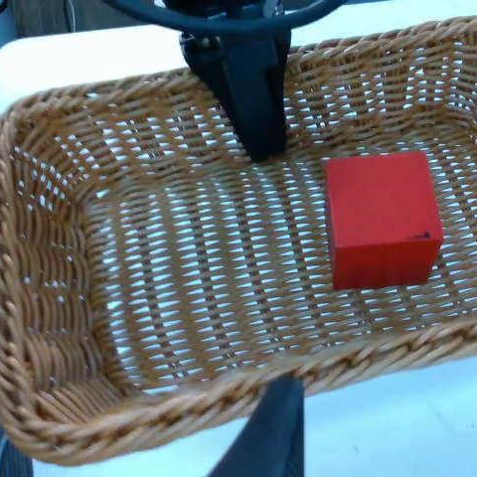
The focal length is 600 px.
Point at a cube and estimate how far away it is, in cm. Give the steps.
Pixel: (383, 216)
Edges: (329, 225), (439, 216)
Size in the image = sqrt((439 - 329)^2 + (225 - 216)^2) = 110 px
Physical size ≈ 5.5 cm
Distance = focal length * physical size / size in the image = 600 * 5.5 / 110 = 30.0 cm
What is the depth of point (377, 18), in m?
0.794
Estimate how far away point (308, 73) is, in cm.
35.1
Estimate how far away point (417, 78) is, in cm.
37.1
